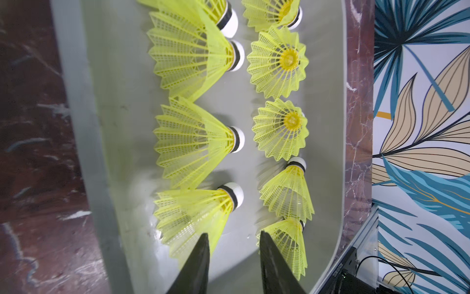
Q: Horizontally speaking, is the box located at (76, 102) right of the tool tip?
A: No.
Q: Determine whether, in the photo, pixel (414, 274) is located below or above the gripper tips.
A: Below.
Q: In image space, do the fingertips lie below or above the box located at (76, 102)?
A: Below.
